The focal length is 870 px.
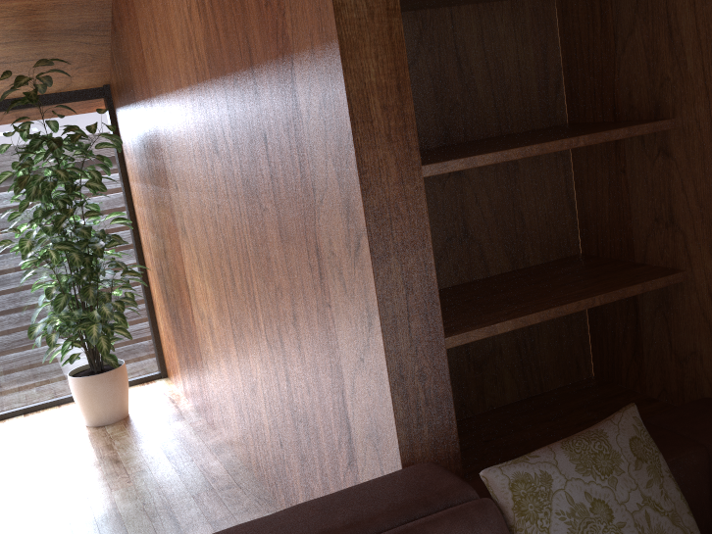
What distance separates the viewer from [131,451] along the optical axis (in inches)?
146

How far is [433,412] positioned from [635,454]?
430 mm

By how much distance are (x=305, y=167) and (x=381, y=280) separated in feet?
1.27

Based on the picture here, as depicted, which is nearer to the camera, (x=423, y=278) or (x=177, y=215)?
(x=423, y=278)

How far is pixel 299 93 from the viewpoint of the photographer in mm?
1969

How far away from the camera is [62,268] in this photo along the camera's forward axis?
4451 millimetres

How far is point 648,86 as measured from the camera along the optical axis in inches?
83.9

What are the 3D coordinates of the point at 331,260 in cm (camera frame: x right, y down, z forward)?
(-6, -2, 201)

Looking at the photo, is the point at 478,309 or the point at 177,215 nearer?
the point at 478,309

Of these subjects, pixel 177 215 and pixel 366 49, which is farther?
pixel 177 215

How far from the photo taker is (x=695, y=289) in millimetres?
2133

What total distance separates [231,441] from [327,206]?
1802 millimetres

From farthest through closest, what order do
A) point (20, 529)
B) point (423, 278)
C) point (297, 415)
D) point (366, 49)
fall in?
point (20, 529)
point (297, 415)
point (423, 278)
point (366, 49)

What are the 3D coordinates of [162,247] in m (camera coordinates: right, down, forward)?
(-0.89, -0.09, 4.01)

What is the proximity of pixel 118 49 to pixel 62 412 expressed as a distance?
1805 millimetres

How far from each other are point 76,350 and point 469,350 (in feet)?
9.04

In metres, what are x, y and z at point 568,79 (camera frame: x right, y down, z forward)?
(0.59, -0.52, 2.41)

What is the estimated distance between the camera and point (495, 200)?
239cm

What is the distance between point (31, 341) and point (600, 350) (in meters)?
3.03

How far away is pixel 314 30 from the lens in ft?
5.95

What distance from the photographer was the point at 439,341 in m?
1.88

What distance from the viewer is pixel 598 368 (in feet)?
8.42

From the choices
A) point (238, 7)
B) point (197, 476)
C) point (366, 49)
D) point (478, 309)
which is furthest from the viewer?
point (197, 476)
